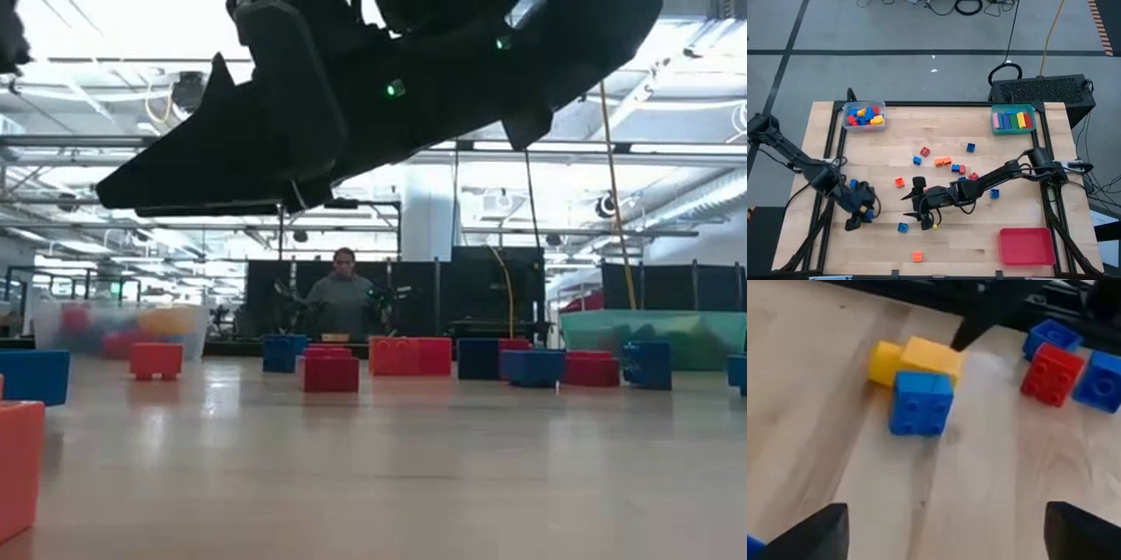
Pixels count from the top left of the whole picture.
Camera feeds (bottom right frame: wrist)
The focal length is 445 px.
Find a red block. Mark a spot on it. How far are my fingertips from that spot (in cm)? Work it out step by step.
Where the fingertips would meet: at (946, 518), depth: about 10.9 cm
Red block: at (1053, 373), depth: about 29.5 cm
Forward = object depth - fingertip depth = 29.5 - 10.9 = 18.6 cm
Right of the fingertips: about 9.0 cm
Down from the fingertips: about -6.5 cm
Total distance = sqrt(forward^2 + right^2 + down^2) = sqrt(18.6^2 + 9.0^2 + (-6.5)^2) = 21.7 cm
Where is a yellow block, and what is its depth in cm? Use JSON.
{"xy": [915, 361], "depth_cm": 26.5}
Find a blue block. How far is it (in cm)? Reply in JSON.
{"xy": [922, 402], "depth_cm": 24.7}
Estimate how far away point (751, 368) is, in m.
0.285
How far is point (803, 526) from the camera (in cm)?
9.0
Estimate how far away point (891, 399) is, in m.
0.261
